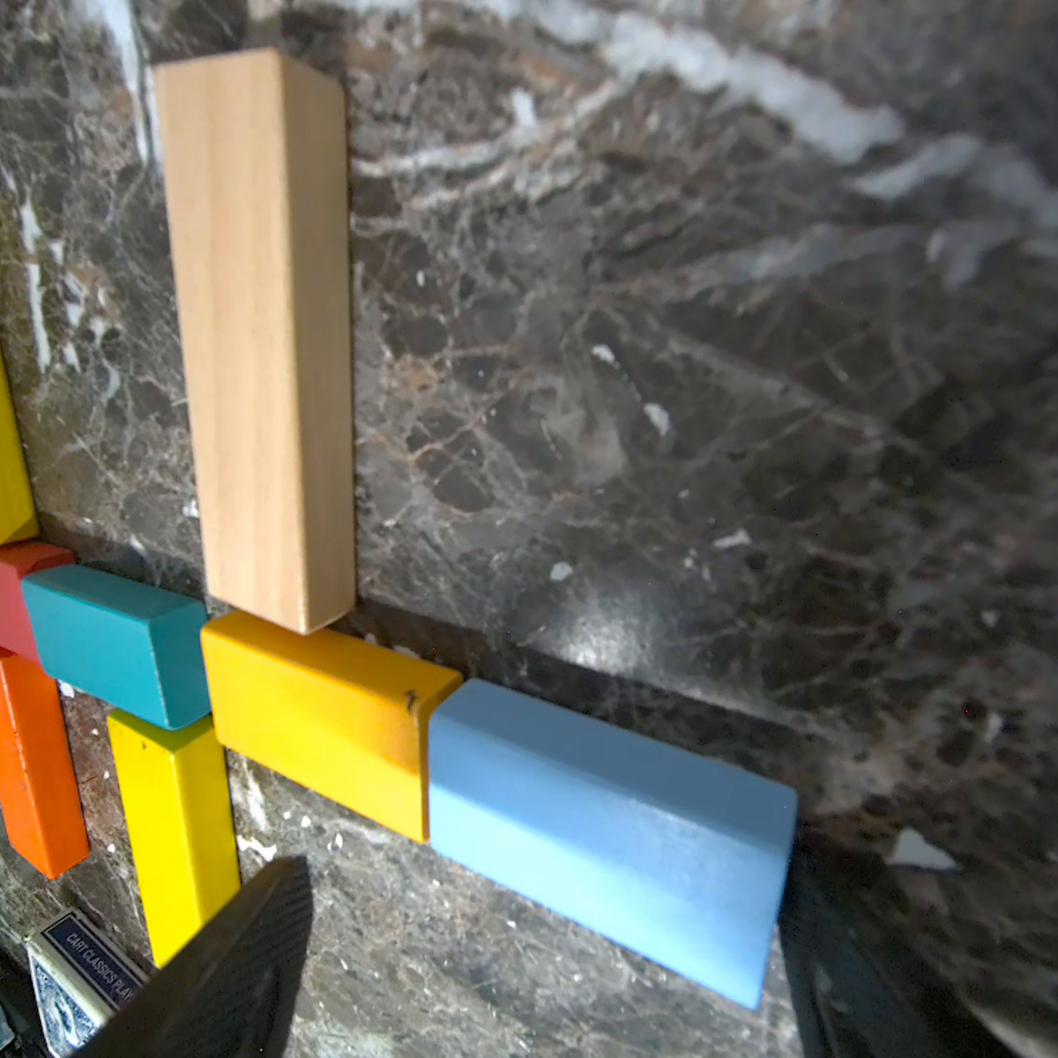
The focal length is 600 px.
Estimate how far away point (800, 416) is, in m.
0.08
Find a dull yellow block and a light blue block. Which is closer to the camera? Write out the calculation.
Dull yellow block: at (174, 787), depth ≈ 15.6 cm
Light blue block: at (638, 835), depth ≈ 9.1 cm
Compare the depths: 9.1 < 15.6
Answer: light blue block
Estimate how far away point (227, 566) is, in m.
0.12
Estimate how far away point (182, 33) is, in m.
0.11
